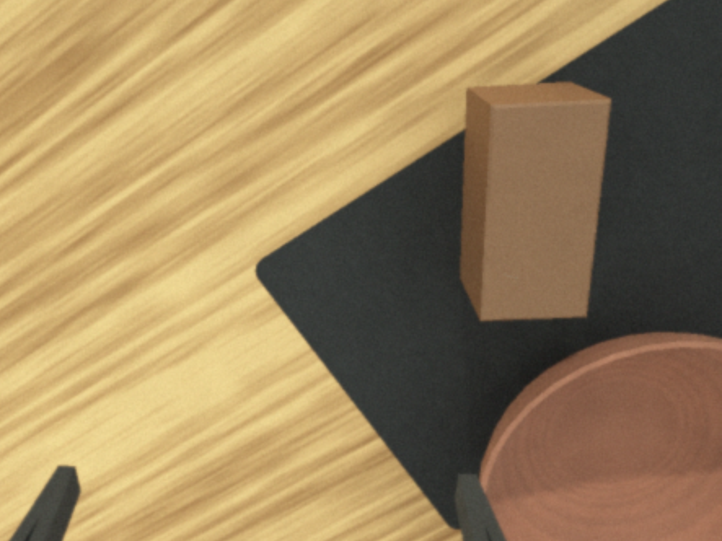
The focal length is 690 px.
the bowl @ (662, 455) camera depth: 389 millimetres
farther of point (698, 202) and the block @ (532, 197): point (698, 202)
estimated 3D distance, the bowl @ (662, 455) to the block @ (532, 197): 195 millimetres
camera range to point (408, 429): 379 millimetres
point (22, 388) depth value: 356 millimetres
